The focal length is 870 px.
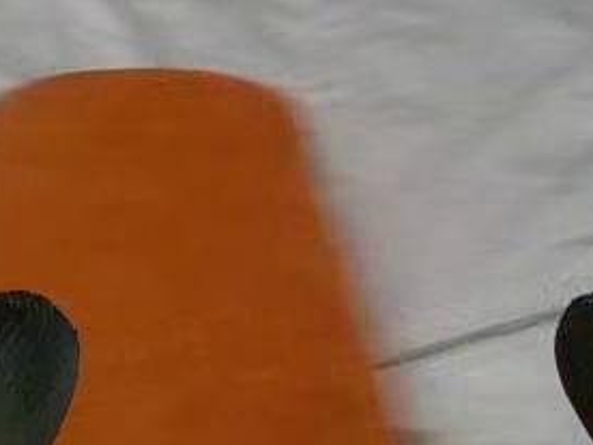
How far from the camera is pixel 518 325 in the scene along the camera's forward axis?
1.423 ft

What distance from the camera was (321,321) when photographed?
1.141 ft

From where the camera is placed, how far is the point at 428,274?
0.488m

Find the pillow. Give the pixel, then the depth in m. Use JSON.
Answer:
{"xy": [187, 362], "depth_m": 0.301}

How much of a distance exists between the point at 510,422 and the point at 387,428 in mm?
93

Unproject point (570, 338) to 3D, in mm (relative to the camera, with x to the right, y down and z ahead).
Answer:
(34, 14, 107)

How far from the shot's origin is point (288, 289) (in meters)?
0.357

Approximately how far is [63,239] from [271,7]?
1.607 ft

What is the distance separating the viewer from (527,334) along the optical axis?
1.403ft

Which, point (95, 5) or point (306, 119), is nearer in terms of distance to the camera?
point (306, 119)

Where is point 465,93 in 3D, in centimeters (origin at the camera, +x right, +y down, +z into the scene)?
(12.8, -9.7, 67.0)

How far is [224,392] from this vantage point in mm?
292

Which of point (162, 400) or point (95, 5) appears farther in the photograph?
point (95, 5)

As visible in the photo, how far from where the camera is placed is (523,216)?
53.4 cm

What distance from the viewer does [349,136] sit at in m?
0.633

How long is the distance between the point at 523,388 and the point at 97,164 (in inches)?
9.09

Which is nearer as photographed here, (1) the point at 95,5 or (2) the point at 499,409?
(2) the point at 499,409

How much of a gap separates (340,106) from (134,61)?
192mm
